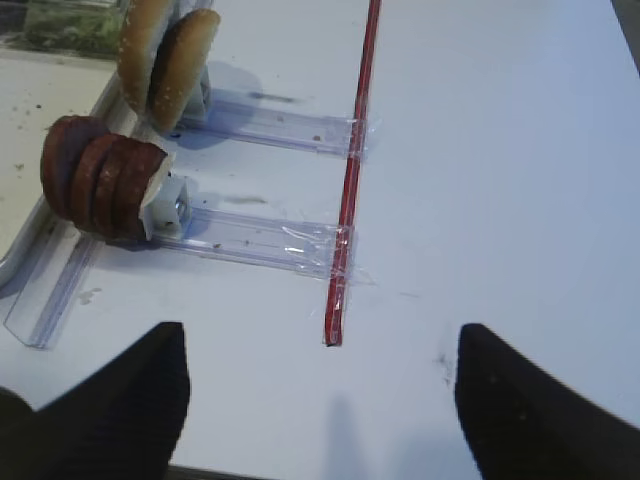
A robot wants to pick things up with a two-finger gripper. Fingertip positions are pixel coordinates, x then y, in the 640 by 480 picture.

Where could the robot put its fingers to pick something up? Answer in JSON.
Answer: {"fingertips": [[33, 191], [186, 159]]}

